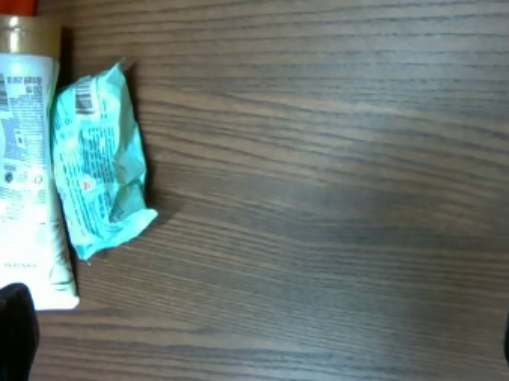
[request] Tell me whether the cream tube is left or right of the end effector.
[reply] Left
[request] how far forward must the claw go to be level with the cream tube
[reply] About 203 mm
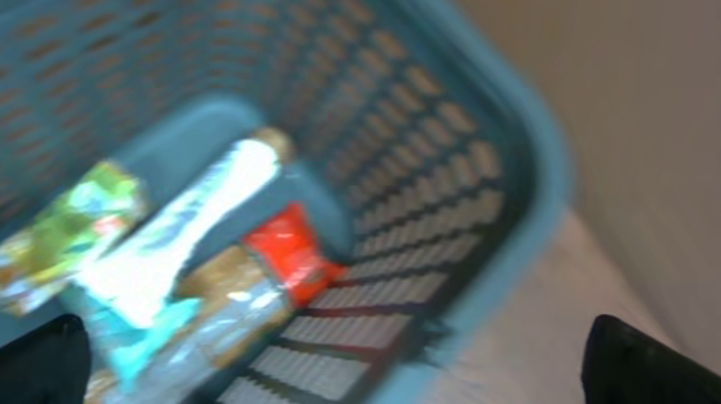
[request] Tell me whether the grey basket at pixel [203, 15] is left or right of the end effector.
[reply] Left
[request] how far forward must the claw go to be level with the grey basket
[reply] About 335 mm
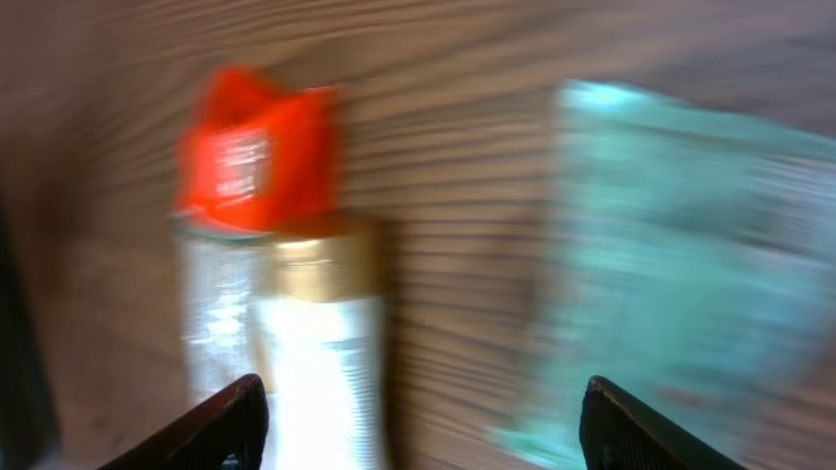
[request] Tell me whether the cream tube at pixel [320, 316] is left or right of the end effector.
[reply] Left
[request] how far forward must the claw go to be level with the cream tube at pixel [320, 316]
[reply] About 70 mm
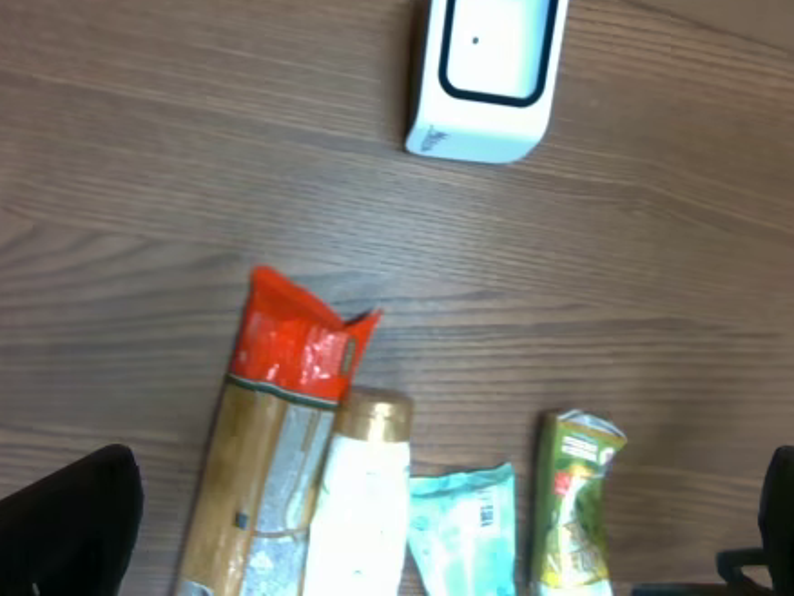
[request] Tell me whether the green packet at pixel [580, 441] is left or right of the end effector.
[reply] Right
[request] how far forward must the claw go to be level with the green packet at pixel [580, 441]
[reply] About 244 mm
